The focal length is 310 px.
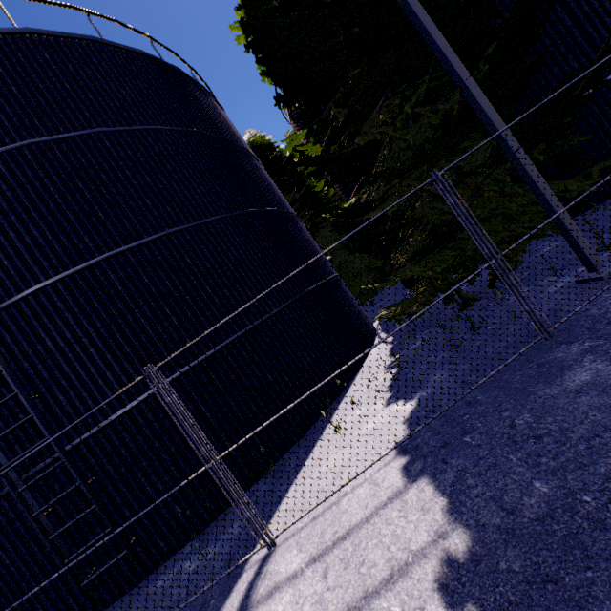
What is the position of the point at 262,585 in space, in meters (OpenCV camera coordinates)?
(-0.55, 3.56, 3.88)

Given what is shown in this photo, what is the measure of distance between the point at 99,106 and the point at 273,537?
1042 centimetres

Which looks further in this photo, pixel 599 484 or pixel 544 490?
pixel 544 490

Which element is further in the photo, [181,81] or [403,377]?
[181,81]

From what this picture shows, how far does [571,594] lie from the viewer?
226 centimetres

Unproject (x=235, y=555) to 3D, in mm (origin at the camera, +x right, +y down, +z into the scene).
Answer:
(-1101, 3917, 4793)

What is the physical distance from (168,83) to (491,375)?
40.3ft

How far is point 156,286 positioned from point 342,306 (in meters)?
6.09

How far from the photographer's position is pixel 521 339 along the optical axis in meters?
5.22

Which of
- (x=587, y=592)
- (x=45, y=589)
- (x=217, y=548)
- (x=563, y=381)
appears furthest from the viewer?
(x=45, y=589)

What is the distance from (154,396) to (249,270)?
3.90 m

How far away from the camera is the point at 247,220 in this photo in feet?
30.8

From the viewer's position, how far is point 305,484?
537 cm

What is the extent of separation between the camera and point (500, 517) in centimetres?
293

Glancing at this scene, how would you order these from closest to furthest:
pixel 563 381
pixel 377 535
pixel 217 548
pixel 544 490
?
pixel 544 490, pixel 377 535, pixel 563 381, pixel 217 548

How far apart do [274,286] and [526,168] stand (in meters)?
5.02

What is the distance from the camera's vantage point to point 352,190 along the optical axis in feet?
52.7

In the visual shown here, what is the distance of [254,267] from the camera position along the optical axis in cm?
863

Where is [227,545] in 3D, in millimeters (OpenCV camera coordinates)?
(-1319, 4071, 5180)

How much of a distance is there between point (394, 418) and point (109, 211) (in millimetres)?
7700

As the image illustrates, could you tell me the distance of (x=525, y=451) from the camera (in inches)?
130

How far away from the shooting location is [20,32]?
753 centimetres

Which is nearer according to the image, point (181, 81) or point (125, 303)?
point (125, 303)
